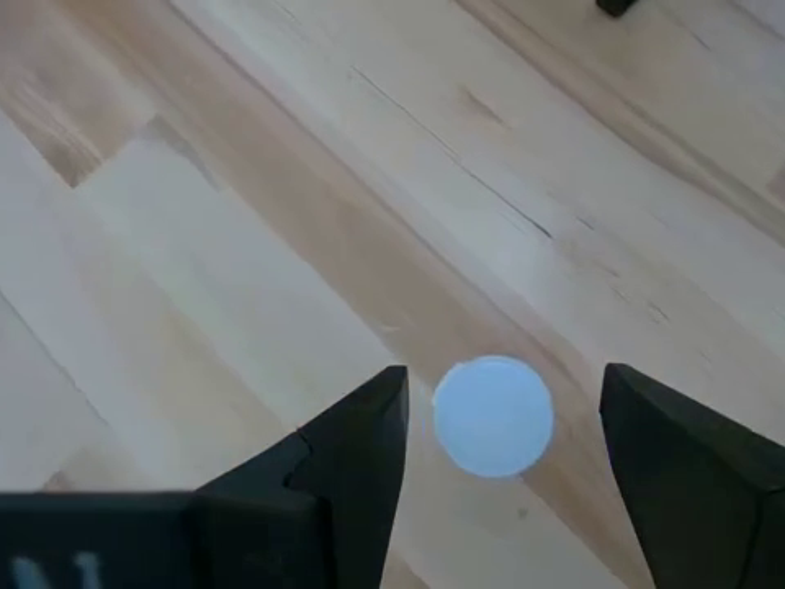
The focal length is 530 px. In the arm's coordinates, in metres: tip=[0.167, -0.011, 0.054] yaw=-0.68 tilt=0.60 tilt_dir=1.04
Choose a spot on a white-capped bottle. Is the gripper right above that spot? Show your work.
White-capped bottle: pixel (491, 416)
Spot straight below the gripper: (511, 388)
Offset right in the picture ≈ -0.005 m
Offset up in the picture ≈ -0.005 m
Picture right, in the arm's axes = (cos(yaw), sin(yaw)) = (cos(-0.68), sin(-0.68)) = (0.778, -0.629)
Picture up, in the arm's axes = (-sin(yaw), cos(yaw)) = (0.629, 0.778)
Move = offset right * picture right + offset up * picture up = -0.005 * (0.778, -0.629) + (-0.005) * (0.629, 0.778) = (-0.007, -0.001) m
New position = tip + move = (0.167, -0.011) + (-0.007, -0.001) = (0.160, -0.012) m
Distance to move = sqrt((-0.007)^2 + (-0.001)^2) = 0.007 m
Lined up (within 0.02 m)? 0.007 < 0.02, so yes
